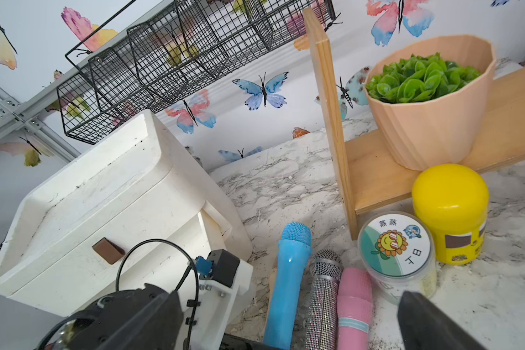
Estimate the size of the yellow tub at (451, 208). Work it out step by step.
Actual size ≈ 12.3 cm
Opposite edges: (446, 263), (452, 164)
Apparent size = sqrt((452 - 446)^2 + (263 - 164)^2) = 99 px
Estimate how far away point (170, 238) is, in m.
0.383
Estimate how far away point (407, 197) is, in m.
0.335
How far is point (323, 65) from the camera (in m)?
0.222
